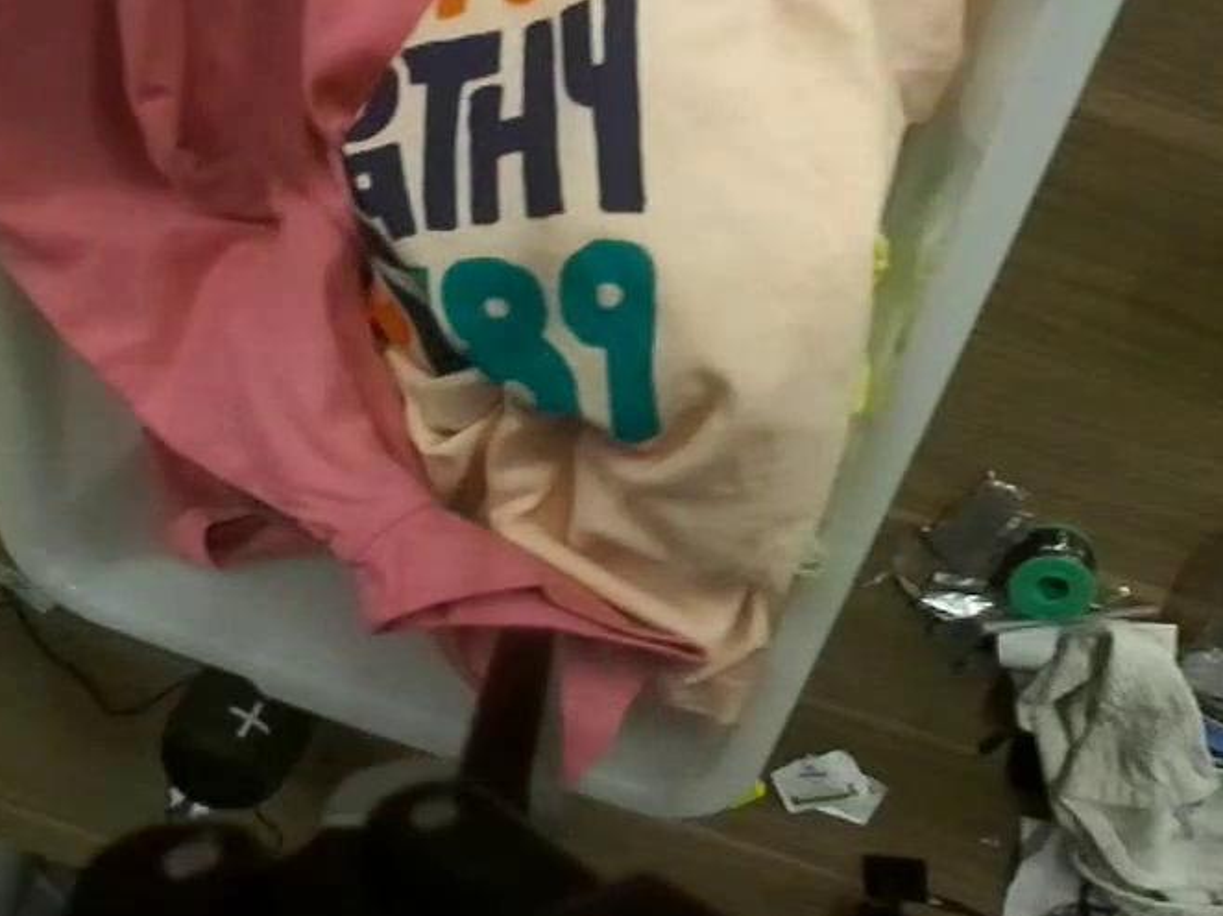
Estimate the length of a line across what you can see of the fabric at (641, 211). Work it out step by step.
Physical size ≈ 12.5 cm
Opposite edges: (353, 127), (873, 279)
Size in pixels = √((873 - 353)² + (279 - 127)²) = 542 px
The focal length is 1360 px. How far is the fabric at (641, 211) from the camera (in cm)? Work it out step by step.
Depth = focal length × physical size / size in pixels = 1360 × 12.5 / 542 = 31.4 cm
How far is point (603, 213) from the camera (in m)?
0.30
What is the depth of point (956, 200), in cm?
32.5
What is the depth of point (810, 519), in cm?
35.2
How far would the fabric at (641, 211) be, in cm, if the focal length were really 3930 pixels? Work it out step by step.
Depth = focal length × physical size / size in pixels = 3930 × 12.5 / 542 = 90.6 cm
